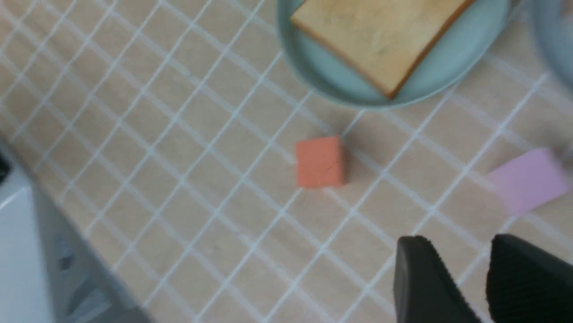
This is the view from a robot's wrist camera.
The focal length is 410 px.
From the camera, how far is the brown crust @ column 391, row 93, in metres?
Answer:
About 0.326 m.
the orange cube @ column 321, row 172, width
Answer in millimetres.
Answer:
About 37 mm.
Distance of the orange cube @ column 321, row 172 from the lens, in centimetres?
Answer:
About 31.7 cm.
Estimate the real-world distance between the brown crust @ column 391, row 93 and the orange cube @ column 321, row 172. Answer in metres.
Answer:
About 0.085 m.
